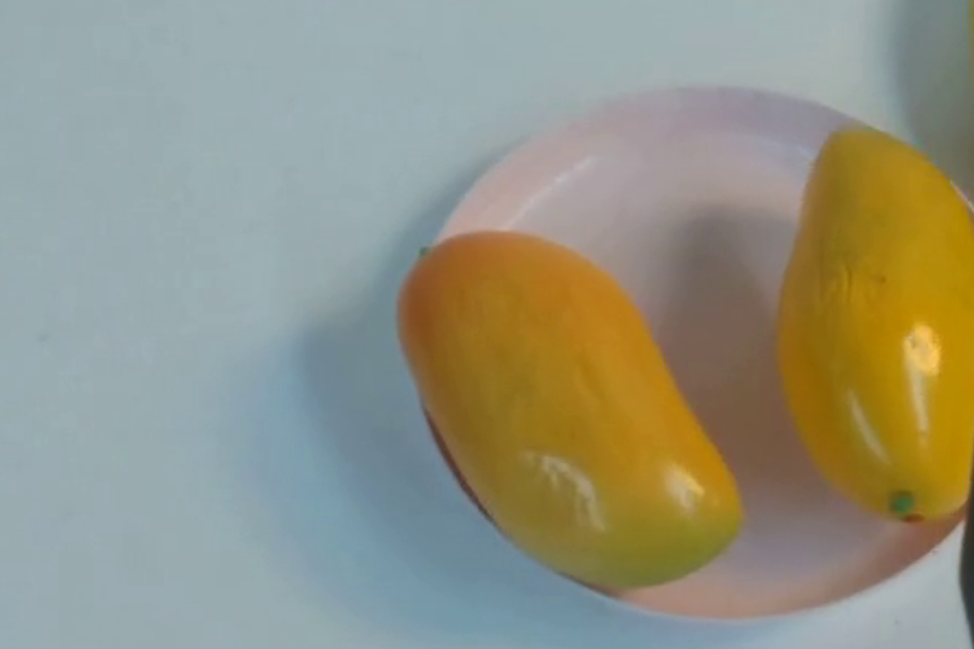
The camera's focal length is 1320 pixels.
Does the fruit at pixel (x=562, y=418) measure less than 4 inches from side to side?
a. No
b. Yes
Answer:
b. Yes
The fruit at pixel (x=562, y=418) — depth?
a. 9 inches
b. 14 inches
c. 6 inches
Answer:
b. 14 inches
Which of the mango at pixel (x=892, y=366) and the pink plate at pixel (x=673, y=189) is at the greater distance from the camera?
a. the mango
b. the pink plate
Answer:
b. the pink plate
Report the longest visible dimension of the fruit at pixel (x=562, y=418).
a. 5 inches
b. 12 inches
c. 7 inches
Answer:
a. 5 inches
